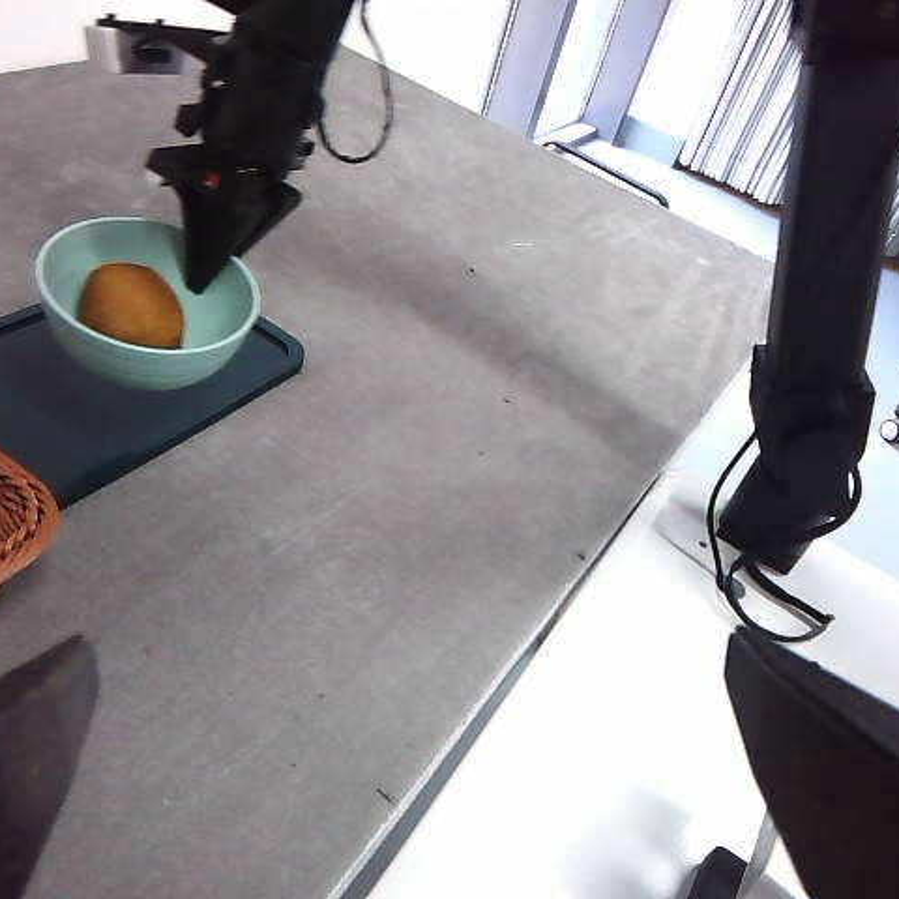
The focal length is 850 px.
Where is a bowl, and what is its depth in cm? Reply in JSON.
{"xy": [220, 313], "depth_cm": 57.4}
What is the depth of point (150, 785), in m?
0.39
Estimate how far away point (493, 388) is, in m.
0.69
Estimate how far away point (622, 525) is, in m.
0.60
